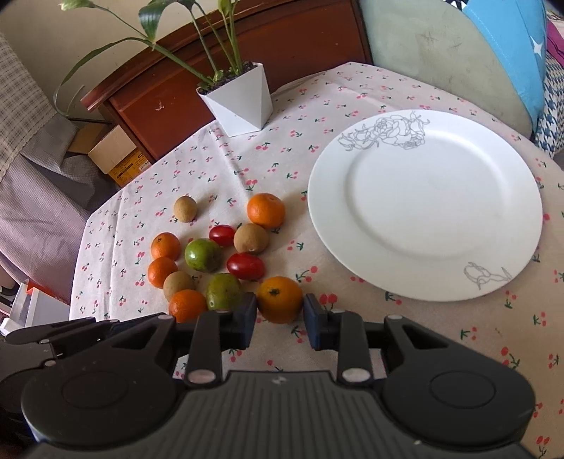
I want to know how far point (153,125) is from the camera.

roughly 14.5 inches

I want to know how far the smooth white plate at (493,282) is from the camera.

roughly 4.7 inches

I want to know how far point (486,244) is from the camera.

roughly 5.6 inches

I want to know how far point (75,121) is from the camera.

roughly 22.6 inches

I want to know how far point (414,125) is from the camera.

roughly 8.8 inches

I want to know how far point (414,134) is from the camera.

roughly 8.8 inches

